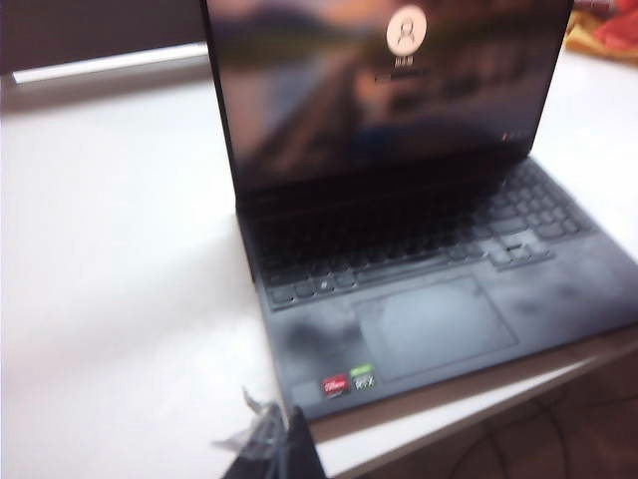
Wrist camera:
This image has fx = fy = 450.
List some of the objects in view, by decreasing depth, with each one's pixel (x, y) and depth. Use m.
red and yellow cloth: [616, 37], 0.801 m
black laptop: [401, 232], 0.461 m

